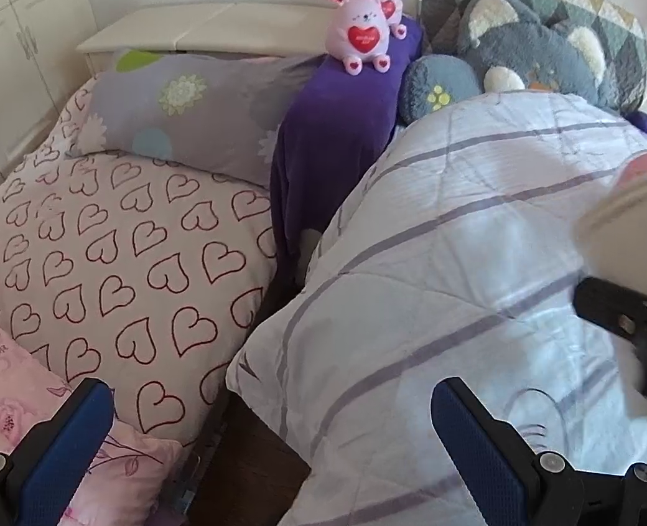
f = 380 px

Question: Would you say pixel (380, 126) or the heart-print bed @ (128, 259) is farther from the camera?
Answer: heart-print bed @ (128, 259)

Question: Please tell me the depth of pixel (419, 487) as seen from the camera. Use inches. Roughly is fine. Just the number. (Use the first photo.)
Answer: 6

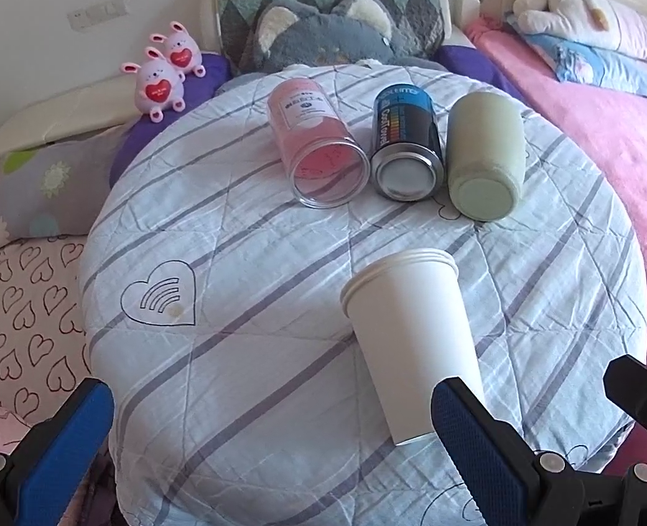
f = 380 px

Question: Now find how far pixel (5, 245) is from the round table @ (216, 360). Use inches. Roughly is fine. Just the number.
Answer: 47

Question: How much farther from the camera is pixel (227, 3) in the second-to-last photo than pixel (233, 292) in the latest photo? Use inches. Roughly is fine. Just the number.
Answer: 34

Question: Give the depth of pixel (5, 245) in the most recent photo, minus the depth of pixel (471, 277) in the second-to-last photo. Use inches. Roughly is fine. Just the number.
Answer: 29

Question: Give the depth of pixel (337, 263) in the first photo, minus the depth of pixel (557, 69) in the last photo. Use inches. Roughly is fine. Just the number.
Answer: -23

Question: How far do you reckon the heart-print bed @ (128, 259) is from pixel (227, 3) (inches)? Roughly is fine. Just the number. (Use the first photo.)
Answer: 41

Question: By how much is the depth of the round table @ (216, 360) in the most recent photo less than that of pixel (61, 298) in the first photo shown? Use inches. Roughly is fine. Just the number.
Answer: 16

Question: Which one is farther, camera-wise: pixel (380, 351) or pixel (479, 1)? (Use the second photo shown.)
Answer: pixel (479, 1)

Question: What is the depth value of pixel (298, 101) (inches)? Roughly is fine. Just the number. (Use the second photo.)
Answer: 13

